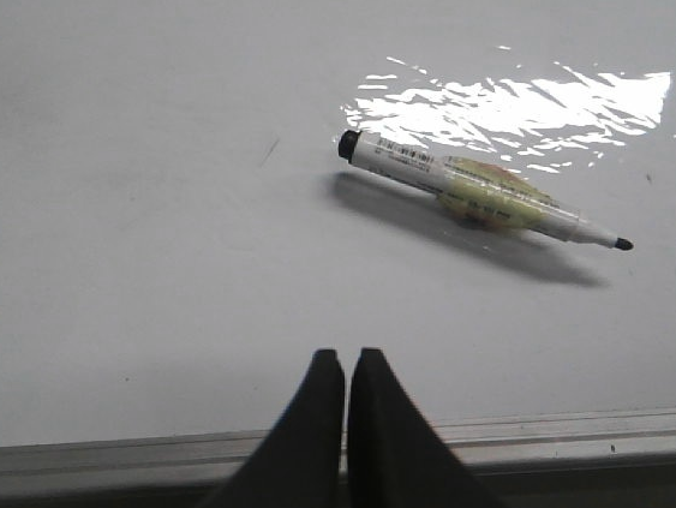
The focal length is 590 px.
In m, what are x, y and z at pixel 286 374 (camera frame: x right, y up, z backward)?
(-0.022, -0.050, -0.252)

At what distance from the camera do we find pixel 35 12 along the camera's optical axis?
301 mm

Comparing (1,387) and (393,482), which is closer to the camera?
(393,482)

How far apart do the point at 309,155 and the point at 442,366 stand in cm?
11.4

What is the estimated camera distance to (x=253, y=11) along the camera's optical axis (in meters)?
0.303

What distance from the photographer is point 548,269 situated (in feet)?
0.871

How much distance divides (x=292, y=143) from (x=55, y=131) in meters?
0.112

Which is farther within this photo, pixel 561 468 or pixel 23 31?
pixel 23 31

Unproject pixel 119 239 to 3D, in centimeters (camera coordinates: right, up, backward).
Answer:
(-9.7, 0.7, -26.7)

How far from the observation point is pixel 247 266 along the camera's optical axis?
0.264 m

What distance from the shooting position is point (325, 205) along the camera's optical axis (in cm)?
27.3

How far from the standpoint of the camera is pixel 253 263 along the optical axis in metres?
0.264

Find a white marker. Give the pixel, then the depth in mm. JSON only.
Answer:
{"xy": [480, 190], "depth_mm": 249}

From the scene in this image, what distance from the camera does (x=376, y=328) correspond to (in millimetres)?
257

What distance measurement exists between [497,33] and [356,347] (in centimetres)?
17.7

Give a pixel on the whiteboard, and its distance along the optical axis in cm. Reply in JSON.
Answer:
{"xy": [144, 223], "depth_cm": 26.9}

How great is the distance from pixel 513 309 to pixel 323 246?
88mm

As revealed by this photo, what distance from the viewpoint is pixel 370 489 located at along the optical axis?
80 mm

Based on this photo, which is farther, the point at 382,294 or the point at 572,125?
the point at 572,125
